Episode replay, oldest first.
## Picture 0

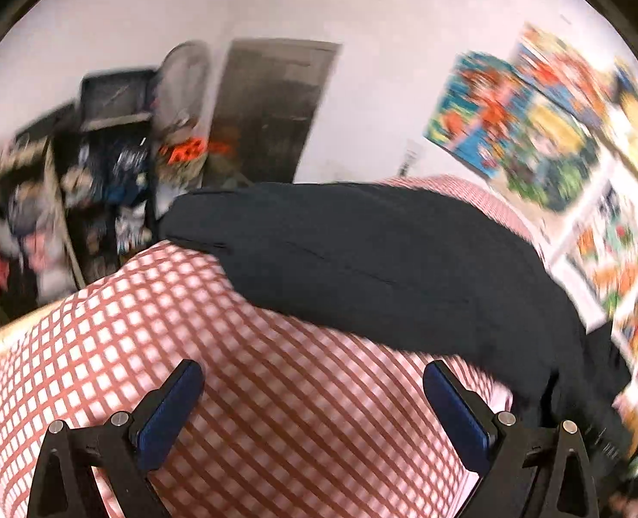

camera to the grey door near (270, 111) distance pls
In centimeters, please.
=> 115.2 cm
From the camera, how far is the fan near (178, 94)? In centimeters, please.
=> 126.8 cm
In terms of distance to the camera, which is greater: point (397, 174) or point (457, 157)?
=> Point (397, 174)
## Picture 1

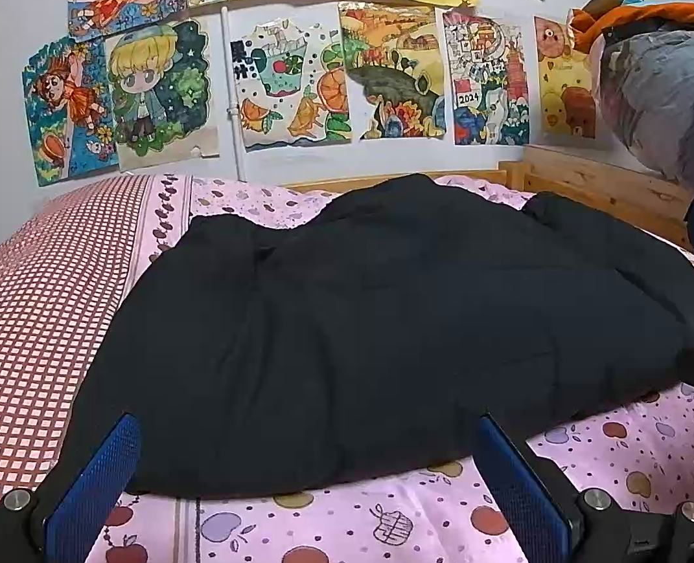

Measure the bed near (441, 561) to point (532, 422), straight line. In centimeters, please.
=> 9.1 cm
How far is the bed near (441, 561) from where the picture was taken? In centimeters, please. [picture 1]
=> 14.1 cm
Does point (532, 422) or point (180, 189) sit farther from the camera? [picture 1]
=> Point (180, 189)
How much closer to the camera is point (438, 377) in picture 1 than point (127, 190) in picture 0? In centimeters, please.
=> 85.2 cm
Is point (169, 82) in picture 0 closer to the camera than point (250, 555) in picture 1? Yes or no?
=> No
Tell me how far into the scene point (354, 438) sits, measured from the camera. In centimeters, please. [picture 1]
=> 17.1 cm
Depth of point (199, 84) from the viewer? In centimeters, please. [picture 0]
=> 133.8 cm
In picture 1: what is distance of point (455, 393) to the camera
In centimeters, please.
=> 18.7 cm
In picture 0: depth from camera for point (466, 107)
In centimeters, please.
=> 60.5 cm
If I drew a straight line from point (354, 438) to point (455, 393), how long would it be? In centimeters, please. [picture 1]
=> 5.5 cm
